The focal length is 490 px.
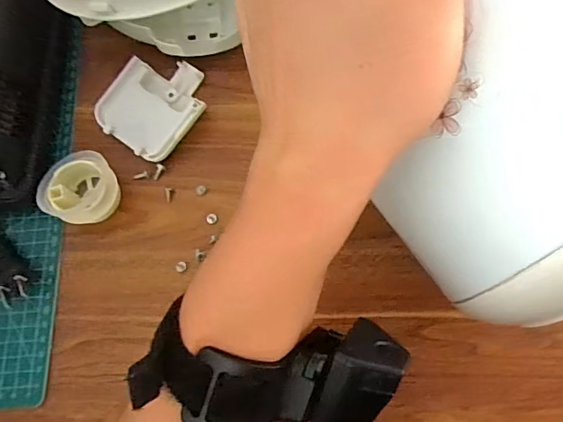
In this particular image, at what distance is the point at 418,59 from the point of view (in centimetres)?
15.0

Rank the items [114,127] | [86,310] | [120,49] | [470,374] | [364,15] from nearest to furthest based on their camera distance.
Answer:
[364,15] → [470,374] → [86,310] → [114,127] → [120,49]

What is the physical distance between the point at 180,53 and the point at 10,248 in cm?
18.7

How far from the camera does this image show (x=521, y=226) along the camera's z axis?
189 millimetres

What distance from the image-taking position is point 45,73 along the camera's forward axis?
1.369ft

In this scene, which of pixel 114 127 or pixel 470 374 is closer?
pixel 470 374

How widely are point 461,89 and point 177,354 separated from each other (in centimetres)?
14.7

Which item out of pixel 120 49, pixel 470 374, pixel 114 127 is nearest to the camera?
pixel 470 374

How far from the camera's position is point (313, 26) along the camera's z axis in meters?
0.152

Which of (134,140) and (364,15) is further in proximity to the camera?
(134,140)

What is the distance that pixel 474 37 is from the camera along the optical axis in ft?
0.531

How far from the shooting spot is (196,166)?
0.377 metres

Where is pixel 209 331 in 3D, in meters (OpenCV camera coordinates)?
(-0.027, 0.046, 0.191)

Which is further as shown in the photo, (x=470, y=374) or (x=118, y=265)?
(x=118, y=265)

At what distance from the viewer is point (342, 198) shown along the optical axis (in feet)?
0.558

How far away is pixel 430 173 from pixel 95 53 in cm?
32.8

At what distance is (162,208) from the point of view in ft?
1.213

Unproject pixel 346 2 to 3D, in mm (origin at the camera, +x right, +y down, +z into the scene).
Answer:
(20, -62, 146)

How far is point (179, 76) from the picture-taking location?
40.3 cm

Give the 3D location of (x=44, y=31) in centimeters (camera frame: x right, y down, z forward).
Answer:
(-18.5, -14.3, 42.2)

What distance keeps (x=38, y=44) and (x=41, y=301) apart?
0.204 meters

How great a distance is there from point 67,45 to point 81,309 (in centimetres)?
22.2

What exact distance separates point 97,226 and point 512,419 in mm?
310
